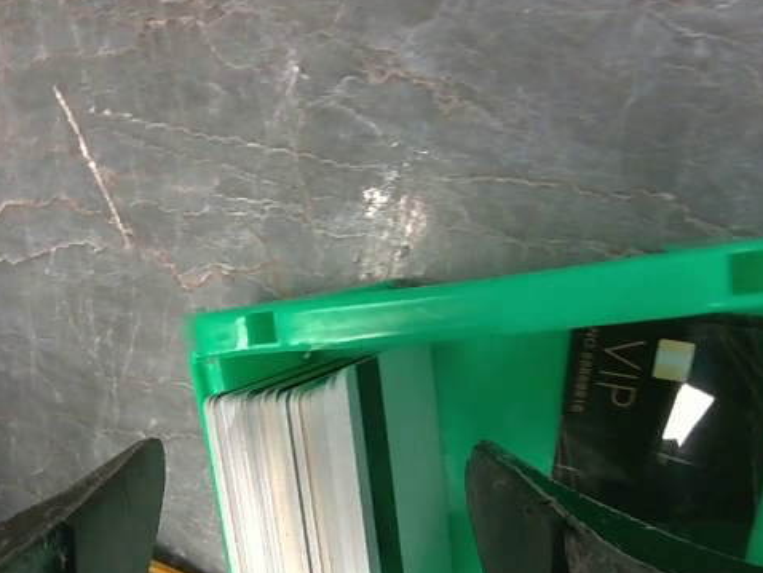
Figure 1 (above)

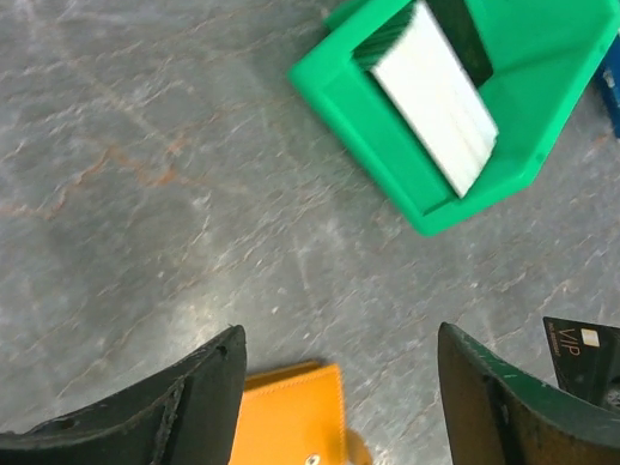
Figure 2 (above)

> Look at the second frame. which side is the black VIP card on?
right
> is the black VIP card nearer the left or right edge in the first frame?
right
